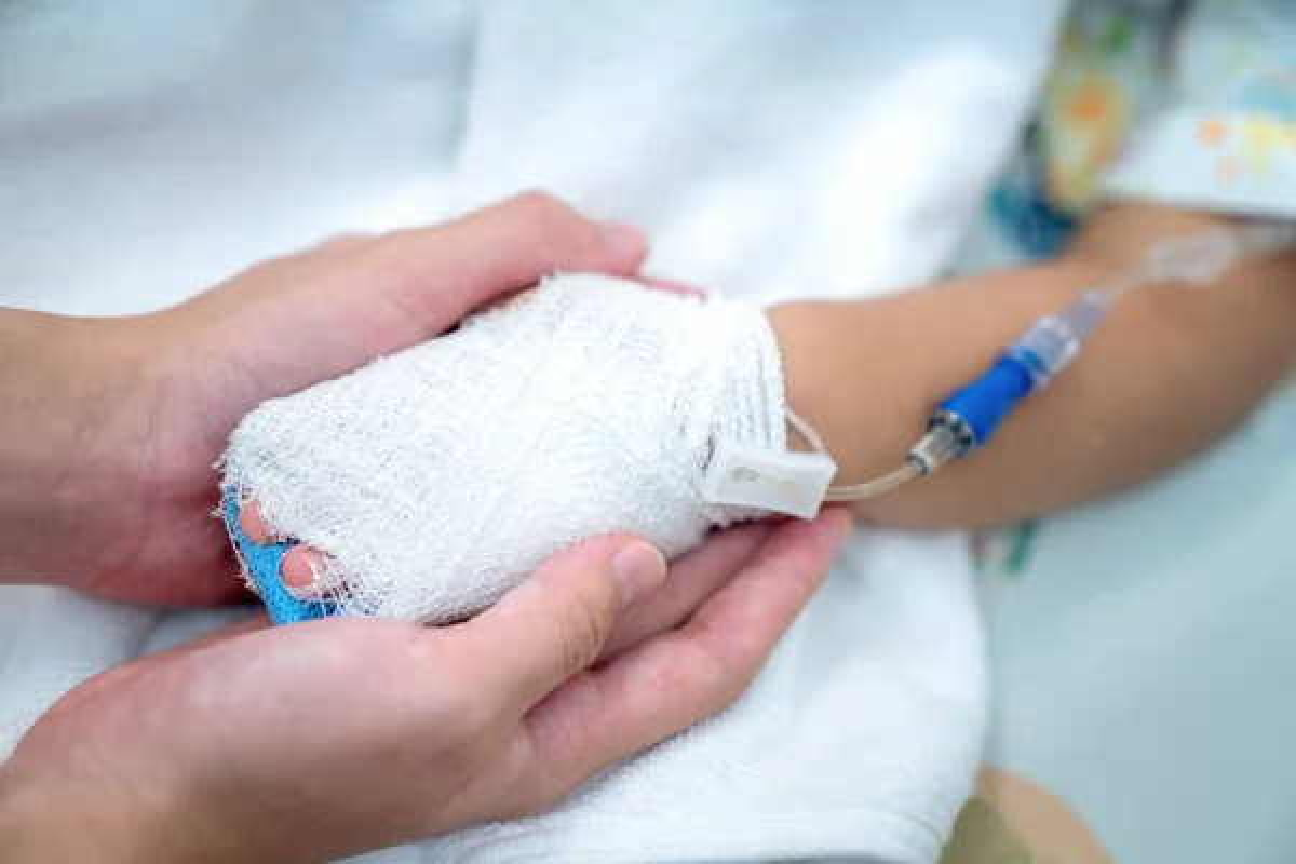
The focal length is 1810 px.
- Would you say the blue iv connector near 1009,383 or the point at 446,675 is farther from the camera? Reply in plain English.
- The blue iv connector near 1009,383 sits farther back.
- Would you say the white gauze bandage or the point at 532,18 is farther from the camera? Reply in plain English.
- The point at 532,18 lies farther out.
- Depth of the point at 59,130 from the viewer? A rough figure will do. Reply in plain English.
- Its depth is about 37 cm.
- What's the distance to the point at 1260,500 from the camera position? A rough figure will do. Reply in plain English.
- 40 cm from the camera.
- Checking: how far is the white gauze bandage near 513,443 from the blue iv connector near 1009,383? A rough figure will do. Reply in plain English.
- Estimated: 10 cm.
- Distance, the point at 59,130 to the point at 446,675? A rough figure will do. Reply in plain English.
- Approximately 16 cm.
